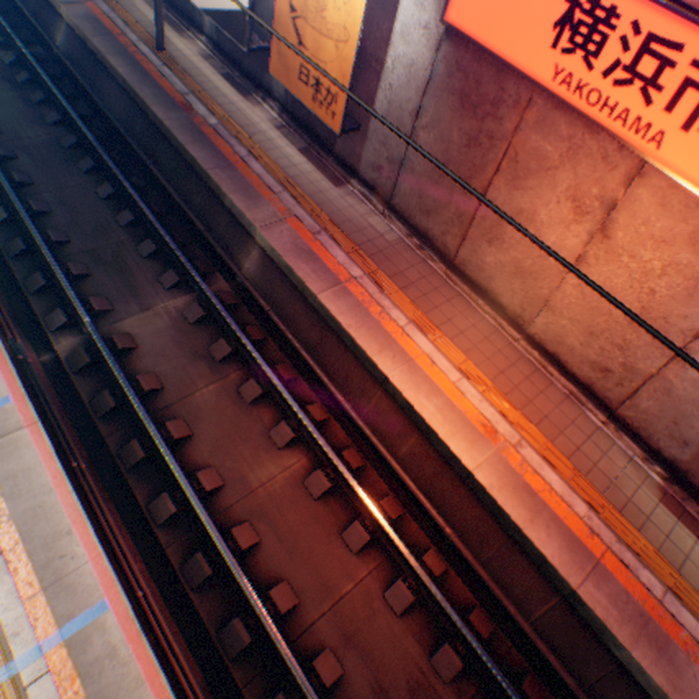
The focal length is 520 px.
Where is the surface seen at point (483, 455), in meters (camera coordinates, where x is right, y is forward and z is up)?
(2.12, 8.30, -1.61)

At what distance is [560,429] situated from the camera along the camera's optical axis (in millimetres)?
8834

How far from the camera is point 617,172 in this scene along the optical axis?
6922 millimetres

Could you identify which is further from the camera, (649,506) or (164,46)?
(164,46)

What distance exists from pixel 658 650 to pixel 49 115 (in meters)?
16.0

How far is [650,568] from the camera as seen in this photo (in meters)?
7.74

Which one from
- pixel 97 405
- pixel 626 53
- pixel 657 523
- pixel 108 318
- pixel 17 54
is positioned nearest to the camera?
pixel 626 53

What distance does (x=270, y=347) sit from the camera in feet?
33.5

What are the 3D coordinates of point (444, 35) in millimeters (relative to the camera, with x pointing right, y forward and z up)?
(1601, 8094, 5297)

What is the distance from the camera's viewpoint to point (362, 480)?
9060mm

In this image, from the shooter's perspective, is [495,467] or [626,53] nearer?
[626,53]

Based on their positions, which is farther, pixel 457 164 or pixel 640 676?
pixel 457 164

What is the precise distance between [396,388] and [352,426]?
1.44m

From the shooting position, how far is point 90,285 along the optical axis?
10.3 metres

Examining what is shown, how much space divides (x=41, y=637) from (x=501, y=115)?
898cm

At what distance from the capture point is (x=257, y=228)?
10.3 meters

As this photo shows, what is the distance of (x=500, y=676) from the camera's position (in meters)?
7.47

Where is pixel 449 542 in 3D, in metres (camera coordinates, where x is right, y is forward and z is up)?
(1.65, 8.83, -3.04)

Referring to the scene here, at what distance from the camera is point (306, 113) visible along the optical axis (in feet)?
39.3

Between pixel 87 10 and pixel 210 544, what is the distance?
14502 millimetres

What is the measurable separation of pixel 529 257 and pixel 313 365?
14.3 ft

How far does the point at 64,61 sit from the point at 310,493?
1356 centimetres

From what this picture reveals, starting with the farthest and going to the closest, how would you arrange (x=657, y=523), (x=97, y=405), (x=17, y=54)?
(x=17, y=54)
(x=97, y=405)
(x=657, y=523)
